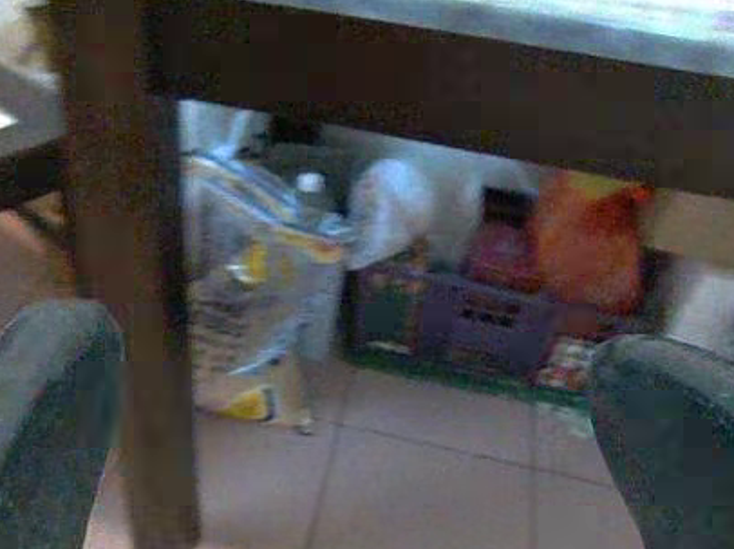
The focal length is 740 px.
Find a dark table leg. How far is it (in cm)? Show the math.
Location: (123, 204)
Edge pixels: (81, 275), (182, 266)
Span in the image = sqrt((182 - 81)^2 + (275 - 266)^2) = 101 px
Physical span ≈ 7.8 cm
Depth = focal length * physical span / span in the image = 740 * 7.8 / 101 = 57.1 cm
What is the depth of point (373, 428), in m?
1.071
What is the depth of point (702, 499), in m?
0.077
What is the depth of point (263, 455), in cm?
102.0
